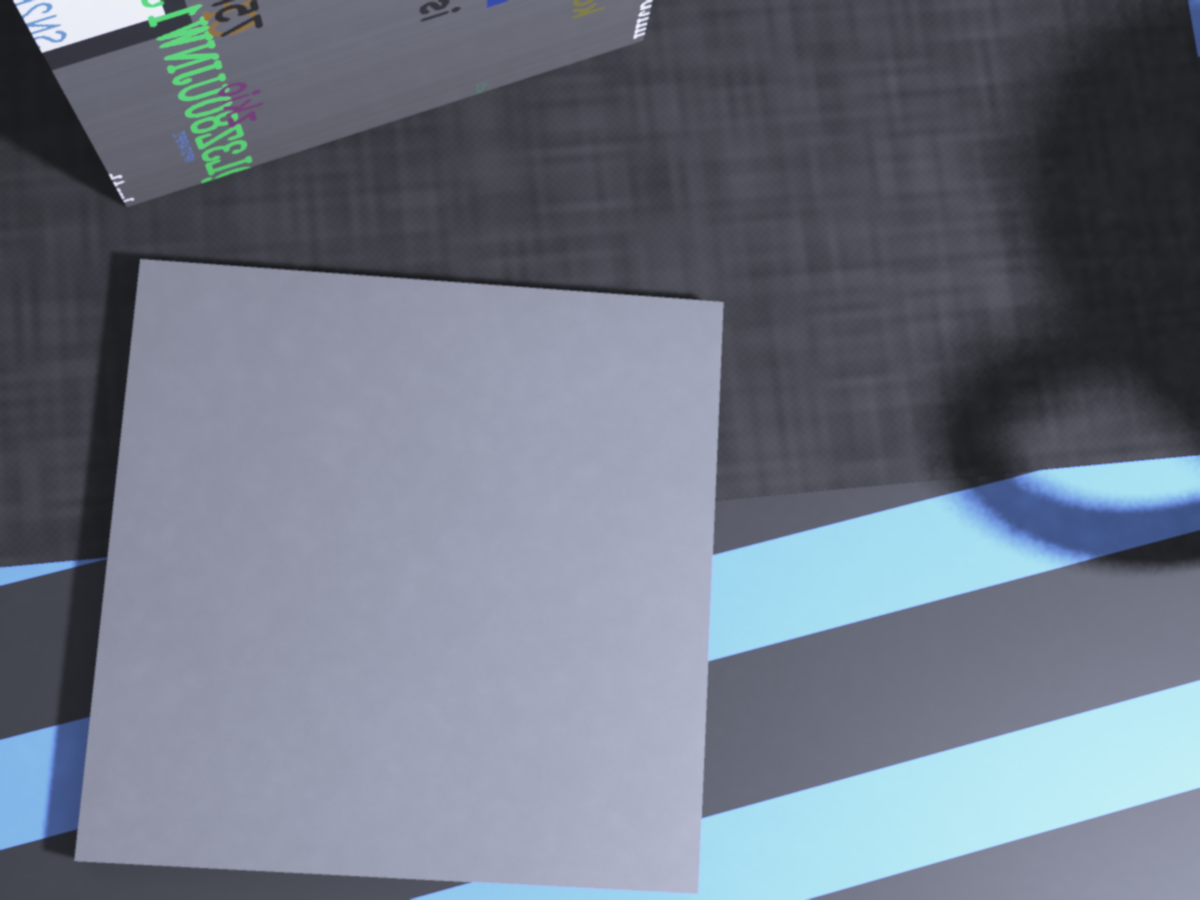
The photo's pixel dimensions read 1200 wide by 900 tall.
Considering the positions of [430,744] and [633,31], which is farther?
[633,31]

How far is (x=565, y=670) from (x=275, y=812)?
51 millimetres

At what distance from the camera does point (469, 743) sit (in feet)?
0.96

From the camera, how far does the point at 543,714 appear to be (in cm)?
29.4

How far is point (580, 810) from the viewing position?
0.29m

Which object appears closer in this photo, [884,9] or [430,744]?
[430,744]

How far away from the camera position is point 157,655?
0.956 ft

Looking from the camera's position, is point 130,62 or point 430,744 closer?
point 130,62

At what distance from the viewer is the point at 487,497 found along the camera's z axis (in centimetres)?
30.0

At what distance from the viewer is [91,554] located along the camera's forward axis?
0.983ft

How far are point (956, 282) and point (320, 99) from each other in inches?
4.49

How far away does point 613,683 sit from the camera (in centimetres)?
29.6

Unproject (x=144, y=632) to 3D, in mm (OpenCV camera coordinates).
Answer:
(-73, 29, 292)

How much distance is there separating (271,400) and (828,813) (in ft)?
0.38

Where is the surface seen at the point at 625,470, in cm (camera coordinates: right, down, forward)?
(0.4, 0.3, 30.3)

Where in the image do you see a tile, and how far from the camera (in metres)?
(407, 582), 0.297 metres

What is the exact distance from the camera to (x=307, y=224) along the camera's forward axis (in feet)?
1.03

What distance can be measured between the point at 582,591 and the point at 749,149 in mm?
85
